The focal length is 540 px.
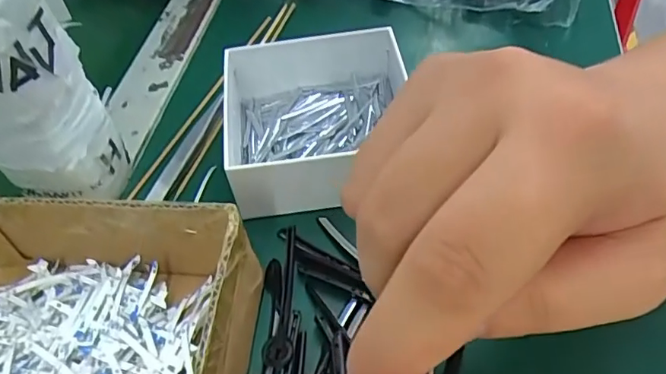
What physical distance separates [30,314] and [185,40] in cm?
23.2

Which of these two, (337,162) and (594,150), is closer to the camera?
(594,150)

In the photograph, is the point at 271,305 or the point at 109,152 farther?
the point at 109,152

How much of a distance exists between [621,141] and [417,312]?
0.053 m

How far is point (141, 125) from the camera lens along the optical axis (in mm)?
353

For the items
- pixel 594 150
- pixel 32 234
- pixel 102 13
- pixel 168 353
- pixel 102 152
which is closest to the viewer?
pixel 594 150

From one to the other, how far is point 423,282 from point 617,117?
0.052 metres

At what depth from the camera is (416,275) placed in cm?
10.4

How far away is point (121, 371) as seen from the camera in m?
0.232

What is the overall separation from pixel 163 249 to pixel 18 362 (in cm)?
7.7

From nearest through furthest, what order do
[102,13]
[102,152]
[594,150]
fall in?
[594,150] < [102,152] < [102,13]

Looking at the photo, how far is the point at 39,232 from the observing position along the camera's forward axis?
26.2 cm

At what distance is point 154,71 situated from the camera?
38.6 centimetres

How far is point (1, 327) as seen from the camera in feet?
0.834

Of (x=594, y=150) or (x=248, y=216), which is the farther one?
(x=248, y=216)

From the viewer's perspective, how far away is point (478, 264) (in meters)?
0.100

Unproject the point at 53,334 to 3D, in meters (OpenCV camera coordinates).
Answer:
(-0.123, 0.065, 0.237)

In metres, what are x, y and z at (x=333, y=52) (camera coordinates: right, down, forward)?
(0.000, -0.084, 0.335)

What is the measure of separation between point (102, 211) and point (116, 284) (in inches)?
1.48

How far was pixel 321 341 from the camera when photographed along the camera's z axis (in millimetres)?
249

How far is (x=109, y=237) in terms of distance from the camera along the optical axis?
0.258 meters

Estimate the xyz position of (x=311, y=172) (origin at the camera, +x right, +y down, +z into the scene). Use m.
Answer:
(-0.011, -0.007, 0.276)

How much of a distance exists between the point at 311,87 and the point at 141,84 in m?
0.123
